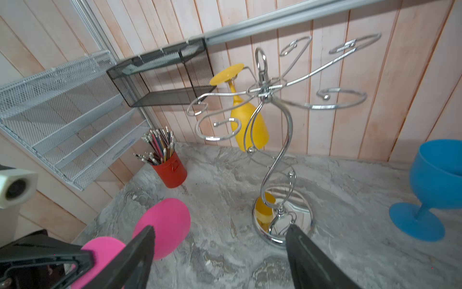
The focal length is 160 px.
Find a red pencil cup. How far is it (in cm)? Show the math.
Location: (170, 171)
Opposite edges: (161, 178), (182, 165)
Span in pixels = √((182 - 161)² + (178 - 165)²) = 25 px
True span ≈ 8.3 cm
Distance from the camera = focal length · true span / span in pixels = 160 · 8.3 / 25 = 53.1 cm
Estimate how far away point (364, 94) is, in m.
0.38
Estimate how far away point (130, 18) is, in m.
0.54
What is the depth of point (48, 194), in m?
0.54
